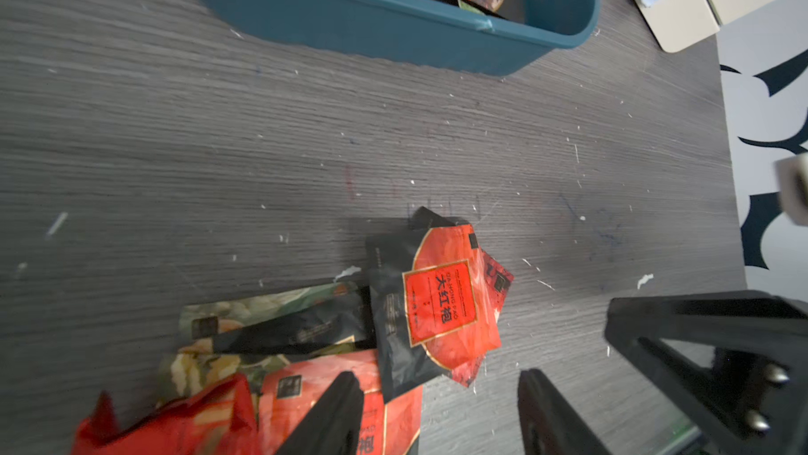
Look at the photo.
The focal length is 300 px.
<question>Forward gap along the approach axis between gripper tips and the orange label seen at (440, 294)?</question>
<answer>8 centimeters</answer>
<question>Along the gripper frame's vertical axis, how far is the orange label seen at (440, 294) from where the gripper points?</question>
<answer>3 centimeters down</answer>
